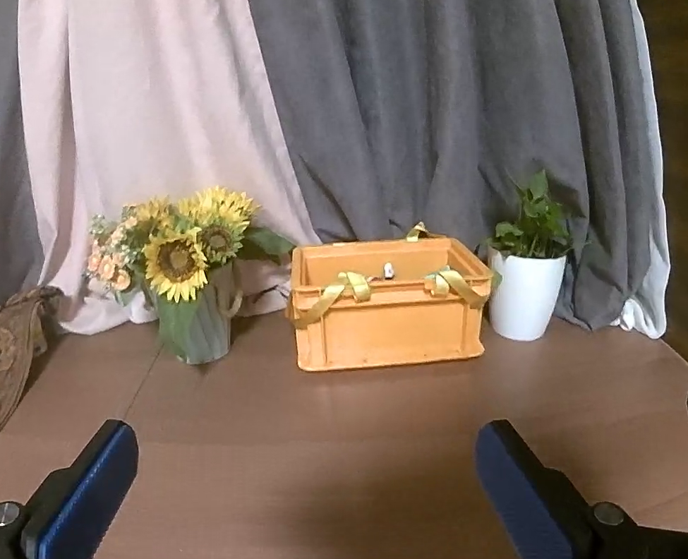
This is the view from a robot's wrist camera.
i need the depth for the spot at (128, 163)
approx. 64.5 cm
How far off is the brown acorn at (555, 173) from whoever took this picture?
not in the image
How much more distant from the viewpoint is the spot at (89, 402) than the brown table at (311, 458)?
approx. 8.4 cm
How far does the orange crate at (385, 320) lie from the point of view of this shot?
approx. 60.9 cm
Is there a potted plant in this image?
yep
